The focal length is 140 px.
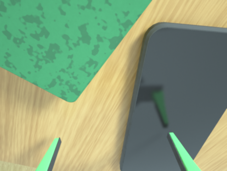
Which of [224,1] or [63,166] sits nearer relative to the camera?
[224,1]

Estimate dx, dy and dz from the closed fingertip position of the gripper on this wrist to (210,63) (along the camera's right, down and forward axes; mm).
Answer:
(57, -52, -25)

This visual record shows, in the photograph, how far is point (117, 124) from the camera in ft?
0.391

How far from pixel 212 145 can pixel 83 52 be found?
0.495 feet

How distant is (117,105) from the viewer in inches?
4.27

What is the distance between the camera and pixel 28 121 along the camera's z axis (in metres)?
0.116

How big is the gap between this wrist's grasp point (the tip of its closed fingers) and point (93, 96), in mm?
35

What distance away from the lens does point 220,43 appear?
7.7 cm

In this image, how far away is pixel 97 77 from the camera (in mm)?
96

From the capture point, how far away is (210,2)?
7.4 centimetres

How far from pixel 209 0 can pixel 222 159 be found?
157 mm

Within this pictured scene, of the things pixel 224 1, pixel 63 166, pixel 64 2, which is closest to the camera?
pixel 64 2

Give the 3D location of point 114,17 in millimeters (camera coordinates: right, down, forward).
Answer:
(0, -24, 49)

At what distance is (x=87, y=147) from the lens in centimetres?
13.4

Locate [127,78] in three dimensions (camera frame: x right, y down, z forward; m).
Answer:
(0.009, -0.005, 0.096)

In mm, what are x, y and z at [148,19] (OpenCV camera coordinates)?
(19, -36, 78)

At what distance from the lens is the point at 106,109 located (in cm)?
11.0

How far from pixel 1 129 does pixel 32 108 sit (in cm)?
4.0

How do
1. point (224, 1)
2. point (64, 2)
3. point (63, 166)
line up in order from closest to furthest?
point (64, 2) < point (224, 1) < point (63, 166)

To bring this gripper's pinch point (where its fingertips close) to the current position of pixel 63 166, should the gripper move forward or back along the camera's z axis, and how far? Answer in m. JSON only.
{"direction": "forward", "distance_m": 0.042}

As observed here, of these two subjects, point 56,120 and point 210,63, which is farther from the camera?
point 56,120

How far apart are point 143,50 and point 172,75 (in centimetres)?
2.4

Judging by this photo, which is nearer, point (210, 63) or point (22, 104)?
point (210, 63)

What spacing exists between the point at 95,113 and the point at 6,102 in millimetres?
66

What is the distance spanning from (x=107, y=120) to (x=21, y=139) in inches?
3.19

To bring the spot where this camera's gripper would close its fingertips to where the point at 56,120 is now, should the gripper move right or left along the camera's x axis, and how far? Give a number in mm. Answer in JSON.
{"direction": "left", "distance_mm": 48}

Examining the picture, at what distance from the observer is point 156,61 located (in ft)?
0.268
